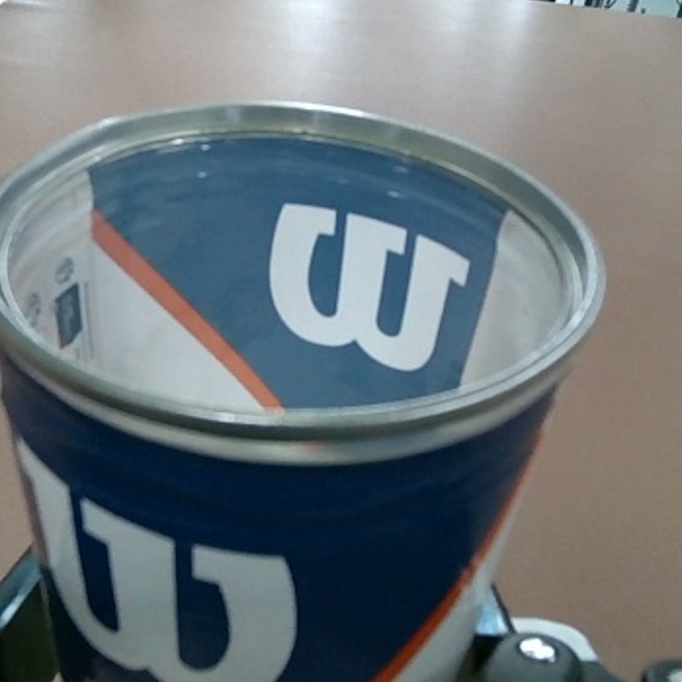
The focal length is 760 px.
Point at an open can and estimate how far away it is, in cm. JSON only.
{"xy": [288, 436], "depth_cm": 7.7}
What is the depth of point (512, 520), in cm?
31.8
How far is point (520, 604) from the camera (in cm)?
28.6
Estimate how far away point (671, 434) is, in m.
0.368
